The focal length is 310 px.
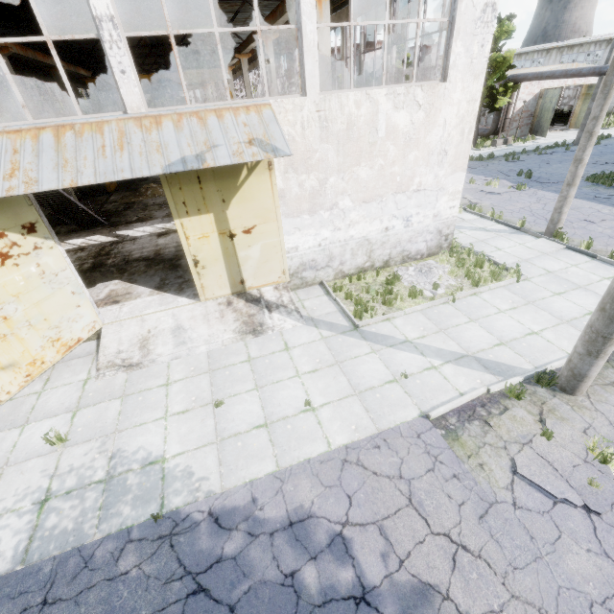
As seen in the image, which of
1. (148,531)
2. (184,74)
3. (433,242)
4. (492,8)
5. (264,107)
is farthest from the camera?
(184,74)

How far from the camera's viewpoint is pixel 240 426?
20.5 ft

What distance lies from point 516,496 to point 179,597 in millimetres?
5138

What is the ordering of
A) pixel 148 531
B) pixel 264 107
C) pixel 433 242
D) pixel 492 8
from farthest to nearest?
pixel 433 242, pixel 492 8, pixel 264 107, pixel 148 531

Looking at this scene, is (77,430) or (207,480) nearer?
(207,480)

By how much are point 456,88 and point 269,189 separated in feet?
19.7

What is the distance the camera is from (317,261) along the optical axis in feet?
33.2

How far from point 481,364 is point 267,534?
5.65 m

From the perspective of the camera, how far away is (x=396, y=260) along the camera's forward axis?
1118 cm

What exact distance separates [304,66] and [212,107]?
240cm

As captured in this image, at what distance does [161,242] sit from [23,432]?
9.40 metres

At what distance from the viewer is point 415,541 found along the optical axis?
4.45 meters

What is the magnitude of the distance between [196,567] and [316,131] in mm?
9278

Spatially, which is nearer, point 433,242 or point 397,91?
point 397,91

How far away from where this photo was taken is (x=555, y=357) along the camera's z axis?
707 cm

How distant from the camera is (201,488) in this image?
5301mm

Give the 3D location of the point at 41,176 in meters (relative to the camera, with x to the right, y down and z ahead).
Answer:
(-4.92, -2.43, 5.70)

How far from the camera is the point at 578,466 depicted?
201 inches

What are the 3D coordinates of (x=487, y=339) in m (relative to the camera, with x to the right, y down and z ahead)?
(4.56, 0.81, 7.74)

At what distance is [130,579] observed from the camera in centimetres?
435

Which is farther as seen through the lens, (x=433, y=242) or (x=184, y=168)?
(x=433, y=242)

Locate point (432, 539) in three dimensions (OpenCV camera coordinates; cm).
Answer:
(181, 337, 445)

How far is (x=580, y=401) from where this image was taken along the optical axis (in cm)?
609
